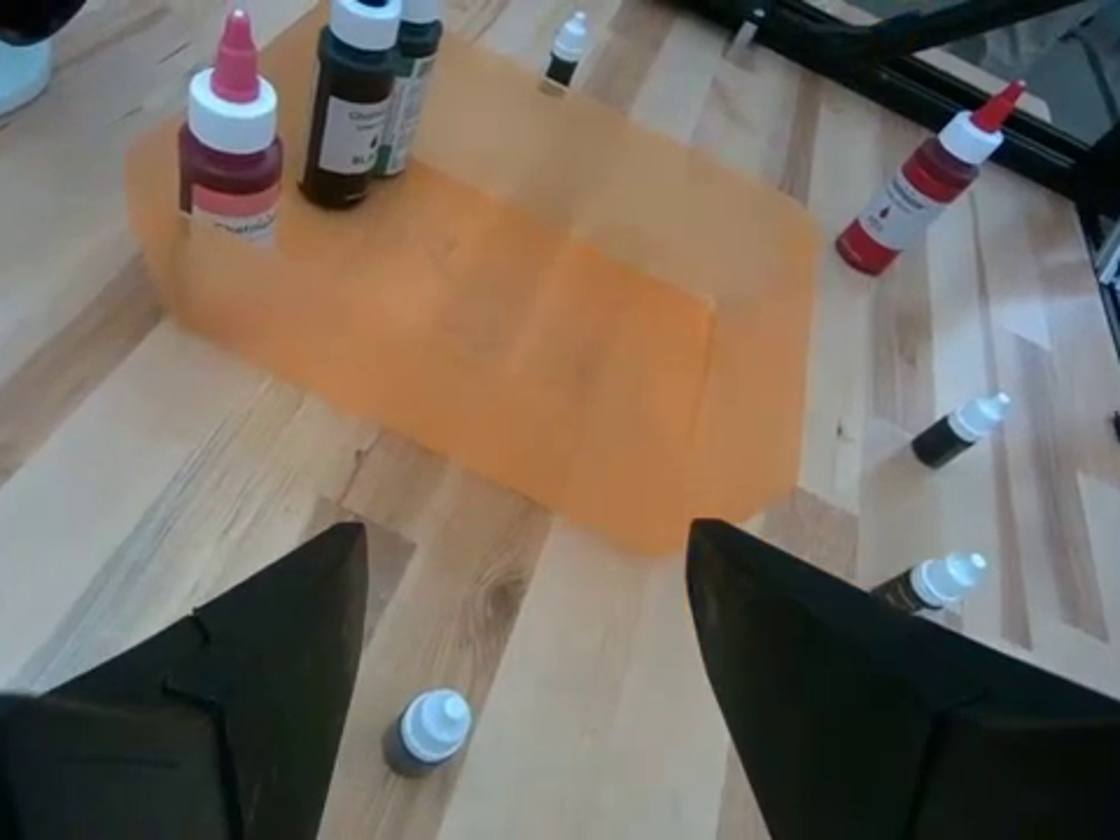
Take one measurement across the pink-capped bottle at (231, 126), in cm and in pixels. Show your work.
Real size: about 2.9 cm
Edge pixels: (183, 126), (276, 126)
Apparent size = 276 - 183 = 93 px
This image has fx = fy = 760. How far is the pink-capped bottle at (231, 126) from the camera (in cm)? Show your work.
Distance = focal length * real size / apparent size = 760 * 2.9 / 93 = 23.7 cm
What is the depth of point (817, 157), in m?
0.541
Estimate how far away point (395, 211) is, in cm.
37.9
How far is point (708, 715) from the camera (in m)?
0.273
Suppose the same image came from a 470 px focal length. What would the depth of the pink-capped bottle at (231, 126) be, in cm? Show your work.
Distance = focal length * real size / apparent size = 470 * 2.9 / 93 = 14.7 cm
